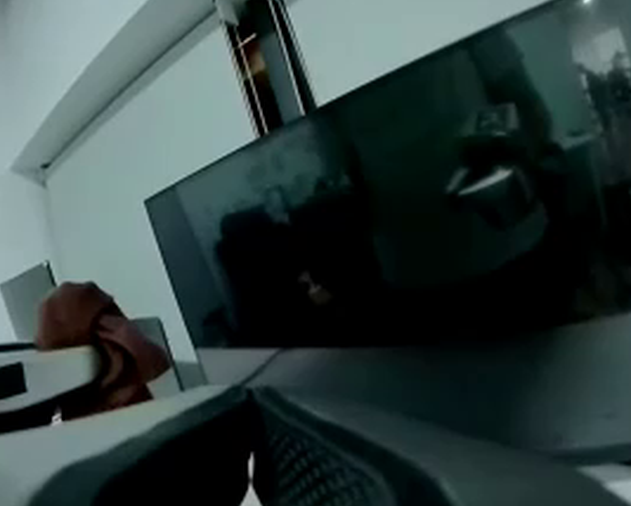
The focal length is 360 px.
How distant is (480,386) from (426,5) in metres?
0.69

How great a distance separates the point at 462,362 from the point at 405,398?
6.7 centimetres

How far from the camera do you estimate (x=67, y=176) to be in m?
1.27

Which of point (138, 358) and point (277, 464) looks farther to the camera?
point (138, 358)

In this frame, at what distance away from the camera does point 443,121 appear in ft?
0.83

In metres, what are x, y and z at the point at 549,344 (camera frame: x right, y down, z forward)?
(0.181, 0.072, 0.258)

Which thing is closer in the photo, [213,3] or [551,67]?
[551,67]

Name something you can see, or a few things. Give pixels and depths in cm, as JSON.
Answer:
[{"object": "monitor", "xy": [490, 176], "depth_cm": 24.8}]

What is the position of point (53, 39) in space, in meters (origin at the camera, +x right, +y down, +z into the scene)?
(-0.964, -0.793, 0.957)

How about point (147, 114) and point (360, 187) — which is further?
point (147, 114)

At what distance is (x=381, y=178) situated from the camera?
0.29 m

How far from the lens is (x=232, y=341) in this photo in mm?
424

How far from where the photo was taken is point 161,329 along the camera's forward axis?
0.79 meters

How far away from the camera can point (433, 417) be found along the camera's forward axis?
12.58 inches

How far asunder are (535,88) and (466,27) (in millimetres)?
517

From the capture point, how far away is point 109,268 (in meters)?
1.21

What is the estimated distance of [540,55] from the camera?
0.21m

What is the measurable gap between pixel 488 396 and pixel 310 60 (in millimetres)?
743
